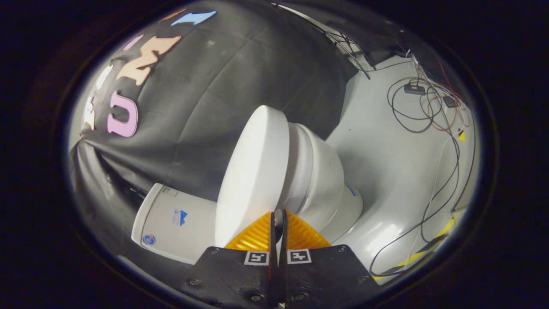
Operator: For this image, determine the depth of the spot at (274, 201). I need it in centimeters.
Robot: 13.7
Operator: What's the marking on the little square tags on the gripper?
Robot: black and white fiducial-style pattern
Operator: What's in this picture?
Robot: A wrist-camera view shows a gripper with orange fingers near a white rounded object, with dark fabric, colored letters and loose cables around it.
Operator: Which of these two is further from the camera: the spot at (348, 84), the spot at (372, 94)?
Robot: spot at (348, 84)
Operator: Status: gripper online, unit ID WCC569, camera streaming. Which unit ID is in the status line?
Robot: The unit ID is WCC569.
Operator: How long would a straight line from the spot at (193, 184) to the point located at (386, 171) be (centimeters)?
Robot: 104.7
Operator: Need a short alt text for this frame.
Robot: Fisheye view of a gripper in front of a round white object, with black fabric and colorful letters behind.
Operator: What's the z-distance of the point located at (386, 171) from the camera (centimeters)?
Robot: 46.2
